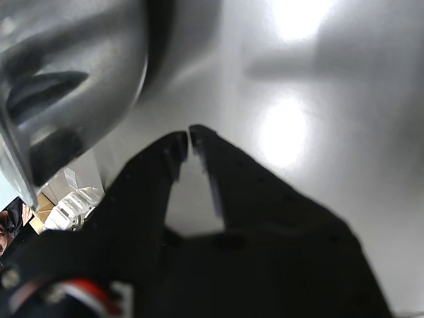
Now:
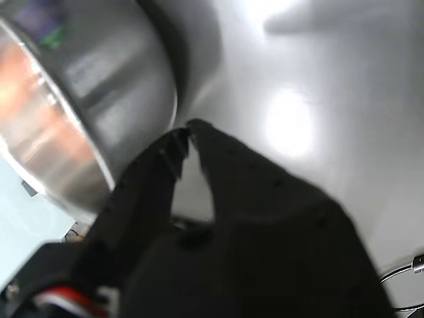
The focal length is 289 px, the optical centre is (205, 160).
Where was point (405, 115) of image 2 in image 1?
out of view
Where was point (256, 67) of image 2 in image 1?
[258, 55]
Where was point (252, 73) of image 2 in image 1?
[251, 62]
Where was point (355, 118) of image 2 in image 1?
[369, 156]
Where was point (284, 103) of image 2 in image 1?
[283, 110]
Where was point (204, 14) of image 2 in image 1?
out of view
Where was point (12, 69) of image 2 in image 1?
out of view
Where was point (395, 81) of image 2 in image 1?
out of view
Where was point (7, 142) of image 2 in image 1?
out of view
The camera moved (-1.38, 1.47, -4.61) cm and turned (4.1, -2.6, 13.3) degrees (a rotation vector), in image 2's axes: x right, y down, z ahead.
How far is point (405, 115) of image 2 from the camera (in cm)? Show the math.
In image 1: out of view, so can't triangulate
Depth ≈ 14.5 cm
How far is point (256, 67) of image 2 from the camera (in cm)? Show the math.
In image 1: (258, 55)
Lens distortion: too large to triangulate
Depth ≈ 17.8 cm
